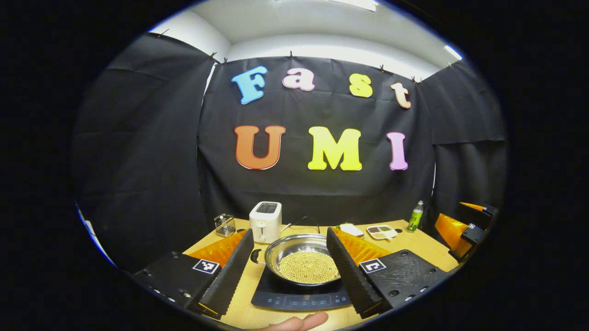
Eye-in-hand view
- the surface at (305, 123) distance from lens: 860 mm
- viewer distance to the surface at (239, 199): 830 mm
- straight-line distance the surface at (367, 218) to the surface at (352, 184): 290 mm
